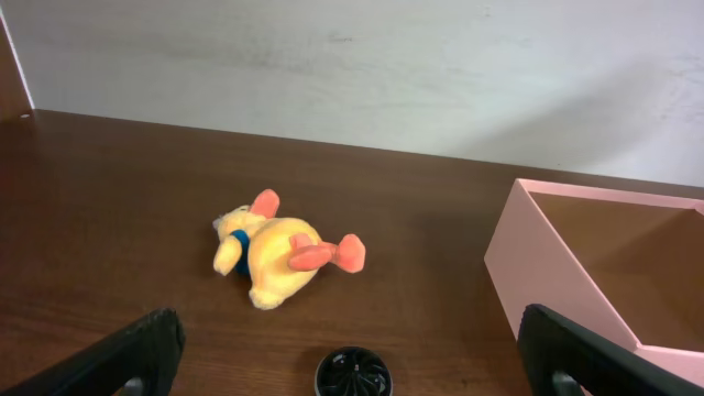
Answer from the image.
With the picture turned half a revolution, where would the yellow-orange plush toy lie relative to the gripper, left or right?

right

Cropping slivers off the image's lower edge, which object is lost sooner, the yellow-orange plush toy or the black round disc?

the black round disc

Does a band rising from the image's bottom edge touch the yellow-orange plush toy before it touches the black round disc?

no

